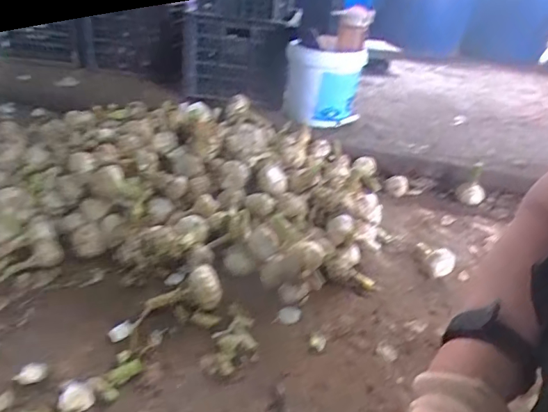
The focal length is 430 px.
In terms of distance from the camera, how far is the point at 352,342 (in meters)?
0.677

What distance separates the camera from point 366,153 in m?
1.181

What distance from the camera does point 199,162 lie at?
3.248 ft

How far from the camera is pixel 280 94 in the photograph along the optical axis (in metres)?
1.511

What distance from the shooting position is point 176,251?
2.507ft

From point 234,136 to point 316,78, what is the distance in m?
0.311

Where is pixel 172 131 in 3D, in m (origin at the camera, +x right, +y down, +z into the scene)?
(-0.261, -0.191, 1.110)

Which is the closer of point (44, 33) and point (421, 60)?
point (44, 33)

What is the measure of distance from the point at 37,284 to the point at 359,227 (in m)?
0.607

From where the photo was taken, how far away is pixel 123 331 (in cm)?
67.0

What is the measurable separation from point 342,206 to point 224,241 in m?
0.248

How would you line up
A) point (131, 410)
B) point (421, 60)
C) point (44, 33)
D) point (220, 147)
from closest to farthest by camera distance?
point (131, 410) → point (220, 147) → point (44, 33) → point (421, 60)

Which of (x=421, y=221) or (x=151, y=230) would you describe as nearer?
(x=151, y=230)

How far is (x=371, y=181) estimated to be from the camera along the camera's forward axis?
3.700 ft

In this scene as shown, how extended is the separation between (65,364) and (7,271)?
24.7 cm

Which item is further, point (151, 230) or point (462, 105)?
point (462, 105)

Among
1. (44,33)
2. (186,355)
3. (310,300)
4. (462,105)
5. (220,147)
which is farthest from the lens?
(462,105)

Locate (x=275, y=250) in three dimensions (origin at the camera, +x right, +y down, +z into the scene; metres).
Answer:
(0.003, 0.082, 0.800)

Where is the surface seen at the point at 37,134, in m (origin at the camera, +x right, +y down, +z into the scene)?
(-0.638, -0.193, 1.164)

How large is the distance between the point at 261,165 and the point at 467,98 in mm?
1033

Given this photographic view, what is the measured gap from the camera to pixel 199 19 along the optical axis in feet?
4.007

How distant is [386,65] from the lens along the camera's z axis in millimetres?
1902

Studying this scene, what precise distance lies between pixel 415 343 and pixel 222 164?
535mm
